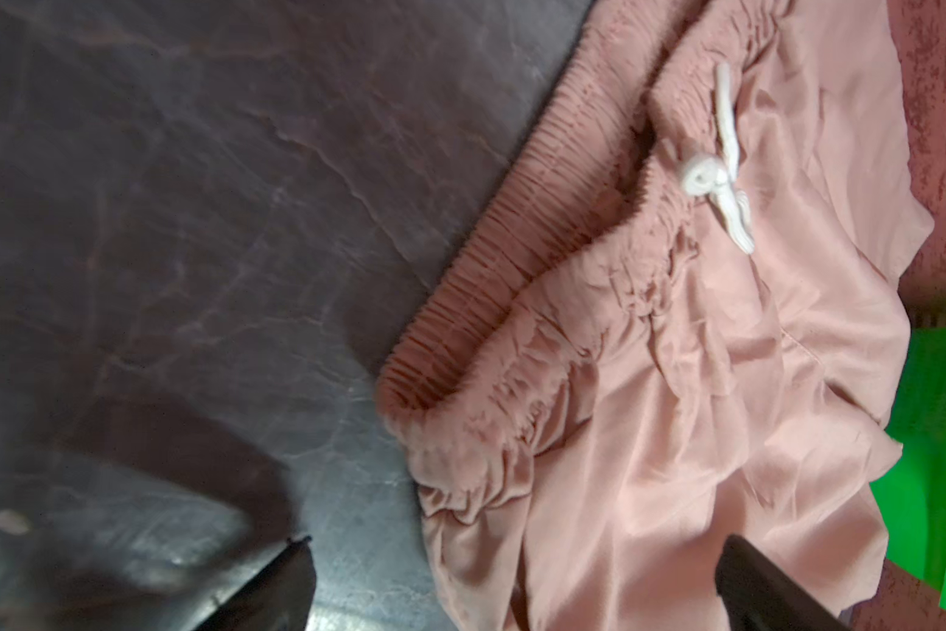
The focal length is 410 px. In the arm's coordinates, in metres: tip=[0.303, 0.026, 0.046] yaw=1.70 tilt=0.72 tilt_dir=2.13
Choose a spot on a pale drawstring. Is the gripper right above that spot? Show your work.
Pale drawstring: at (697, 181)
Going straight down, the gripper lands at: (447, 503)
Offset right in the image ≈ 0.081 m
Offset up in the image ≈ 0.086 m
Image right, in the arm's axes = (cos(yaw), sin(yaw)) = (cos(1.70), sin(1.70)) = (-0.129, 0.992)
Image up, in the arm's axes = (-sin(yaw), cos(yaw)) = (-0.992, -0.129)
Move = offset right × image right + offset up × image up = 0.081 × (-0.129, 0.992) + 0.086 × (-0.992, -0.129) = (-0.096, 0.069) m
Goal = tip + move = (0.303, 0.026) + (-0.096, 0.069) = (0.207, 0.095) m
Distance to move = √((-0.096)² + 0.069²) = 0.118 m
Lined up (within 0.02 m)? 0.118 ≥ 0.02, so no
